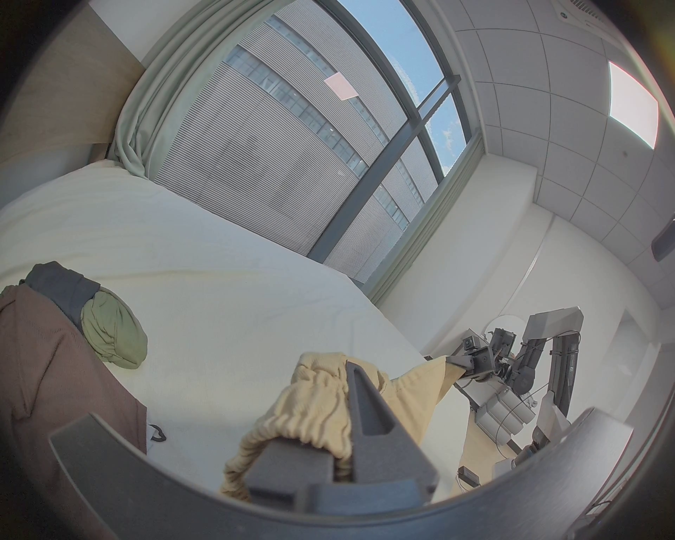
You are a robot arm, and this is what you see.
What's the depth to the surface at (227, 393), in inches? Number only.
9.4
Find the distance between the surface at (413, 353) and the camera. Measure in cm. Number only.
98.9
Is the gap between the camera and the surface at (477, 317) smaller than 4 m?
yes
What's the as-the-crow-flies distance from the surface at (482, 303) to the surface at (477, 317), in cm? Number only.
19.4
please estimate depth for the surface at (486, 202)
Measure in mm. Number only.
1736
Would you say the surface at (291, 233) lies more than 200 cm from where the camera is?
no
